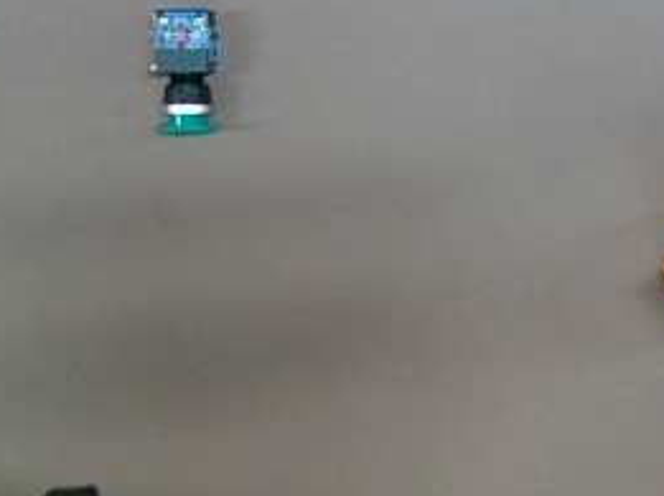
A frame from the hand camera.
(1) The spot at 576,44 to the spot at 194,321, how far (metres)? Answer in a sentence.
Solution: I'd say 0.315 m.
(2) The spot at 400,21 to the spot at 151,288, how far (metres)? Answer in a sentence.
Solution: I'd say 0.245 m.
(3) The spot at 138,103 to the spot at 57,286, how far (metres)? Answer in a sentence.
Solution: I'd say 0.137 m.
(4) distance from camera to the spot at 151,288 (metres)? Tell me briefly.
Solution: Close to 0.687 m.
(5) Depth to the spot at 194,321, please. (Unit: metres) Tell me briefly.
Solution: 0.689 m from the camera.
